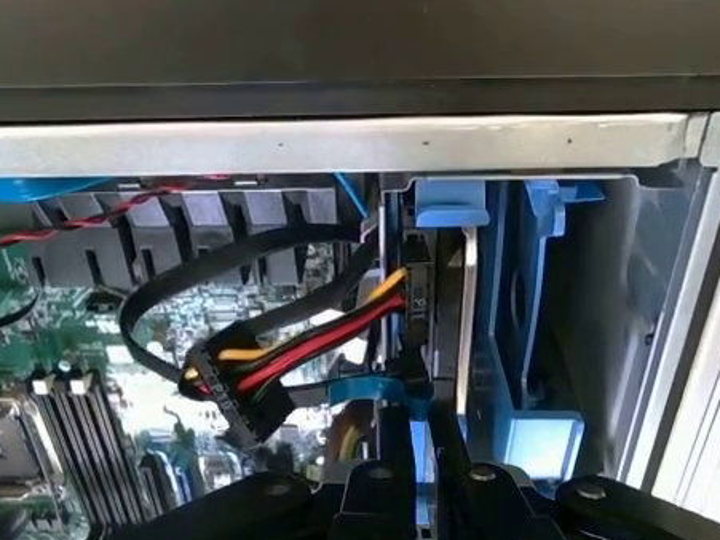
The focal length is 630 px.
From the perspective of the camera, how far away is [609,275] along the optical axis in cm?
19.4

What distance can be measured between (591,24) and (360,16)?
0.133 feet

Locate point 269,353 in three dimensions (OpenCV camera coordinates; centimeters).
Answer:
(-1.9, 1.7, 13.0)

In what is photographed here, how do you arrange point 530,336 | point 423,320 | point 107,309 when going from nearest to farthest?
point 423,320
point 530,336
point 107,309

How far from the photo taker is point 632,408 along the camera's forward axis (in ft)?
0.567

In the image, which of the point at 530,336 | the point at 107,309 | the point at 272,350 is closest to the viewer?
the point at 272,350

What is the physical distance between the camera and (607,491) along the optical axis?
0.341ft

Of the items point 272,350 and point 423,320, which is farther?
point 423,320

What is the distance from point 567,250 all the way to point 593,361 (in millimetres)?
43

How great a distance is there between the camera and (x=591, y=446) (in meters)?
0.202

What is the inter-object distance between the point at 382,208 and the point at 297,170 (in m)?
0.027

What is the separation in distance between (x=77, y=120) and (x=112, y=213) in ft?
0.292

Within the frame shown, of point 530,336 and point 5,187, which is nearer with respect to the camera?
point 5,187

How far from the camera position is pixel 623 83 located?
0.373 feet

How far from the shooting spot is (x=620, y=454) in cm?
18.2

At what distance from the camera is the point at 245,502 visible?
3.87 inches

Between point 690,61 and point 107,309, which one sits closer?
point 690,61

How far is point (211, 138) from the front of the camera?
12.1 centimetres

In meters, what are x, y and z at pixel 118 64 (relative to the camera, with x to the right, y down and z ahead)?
(-0.044, -0.037, 0.113)

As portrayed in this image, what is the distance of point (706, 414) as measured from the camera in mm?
395

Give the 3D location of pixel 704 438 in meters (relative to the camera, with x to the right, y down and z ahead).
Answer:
(0.225, 0.110, 0.407)

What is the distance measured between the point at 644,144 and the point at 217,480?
351 millimetres

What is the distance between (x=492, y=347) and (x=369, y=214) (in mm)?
60
